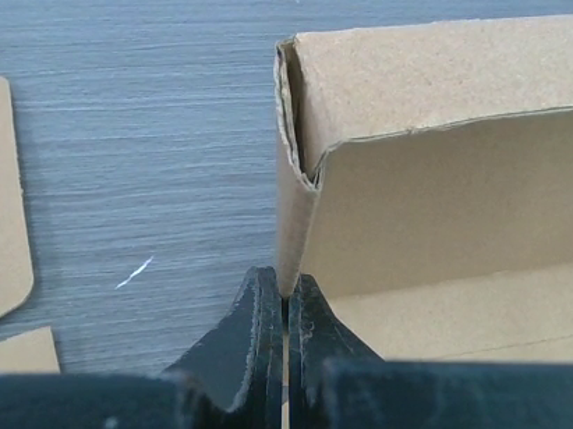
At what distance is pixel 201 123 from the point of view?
13.65 inches

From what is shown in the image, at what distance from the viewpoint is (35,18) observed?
0.375m

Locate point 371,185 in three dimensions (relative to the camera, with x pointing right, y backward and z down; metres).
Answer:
(0.023, -0.145, -0.008)

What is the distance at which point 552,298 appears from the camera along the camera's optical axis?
217mm

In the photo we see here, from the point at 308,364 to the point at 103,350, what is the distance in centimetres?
21.3

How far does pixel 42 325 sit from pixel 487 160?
8.94 inches

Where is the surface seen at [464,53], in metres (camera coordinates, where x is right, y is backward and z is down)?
(0.038, -0.116, -0.034)

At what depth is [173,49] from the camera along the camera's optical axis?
0.376 metres

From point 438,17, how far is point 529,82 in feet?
1.124

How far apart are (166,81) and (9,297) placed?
168 mm

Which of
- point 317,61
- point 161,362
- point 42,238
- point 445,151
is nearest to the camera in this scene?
point 317,61

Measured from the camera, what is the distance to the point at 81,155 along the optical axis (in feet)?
1.064

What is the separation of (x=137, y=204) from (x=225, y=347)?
0.768 feet

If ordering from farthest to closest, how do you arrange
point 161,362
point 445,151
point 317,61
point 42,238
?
point 42,238
point 161,362
point 445,151
point 317,61

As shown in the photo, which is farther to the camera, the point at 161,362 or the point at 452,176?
the point at 161,362

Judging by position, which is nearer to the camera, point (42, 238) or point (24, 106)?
point (42, 238)

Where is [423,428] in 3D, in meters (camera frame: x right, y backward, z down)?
(0.008, -0.032, 0.013)

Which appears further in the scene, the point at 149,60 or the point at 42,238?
the point at 149,60

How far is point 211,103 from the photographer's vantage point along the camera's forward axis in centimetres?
35.5

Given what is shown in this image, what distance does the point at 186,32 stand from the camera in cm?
38.5

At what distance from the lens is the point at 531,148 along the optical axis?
14.0 centimetres

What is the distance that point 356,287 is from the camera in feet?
0.666

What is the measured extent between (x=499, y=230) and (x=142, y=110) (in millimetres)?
241
